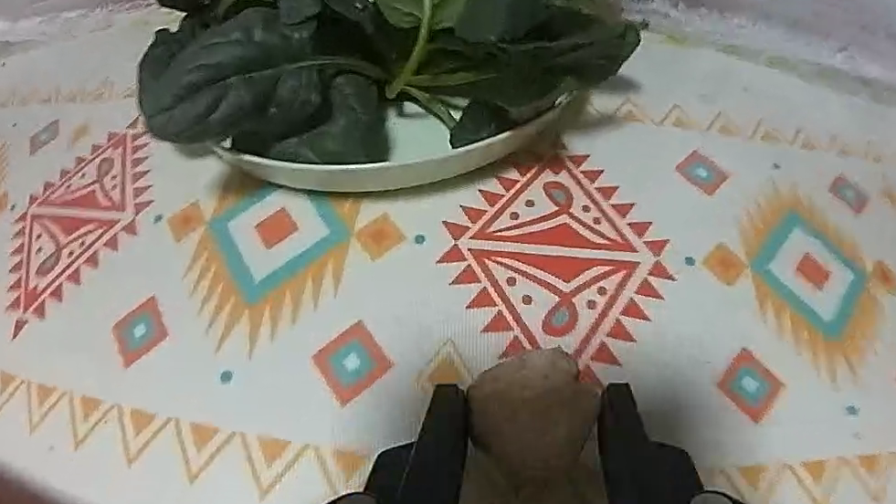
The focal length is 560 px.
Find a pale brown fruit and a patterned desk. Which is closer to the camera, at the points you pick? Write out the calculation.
Pale brown fruit: pixel (532, 424), depth ≈ 10.8 cm
Patterned desk: pixel (717, 458), depth ≈ 13.7 cm
Compare the depths: 10.8 < 13.7
Closer to the camera: pale brown fruit
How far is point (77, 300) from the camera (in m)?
0.140
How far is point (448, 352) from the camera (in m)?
0.149
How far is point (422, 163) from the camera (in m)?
0.167
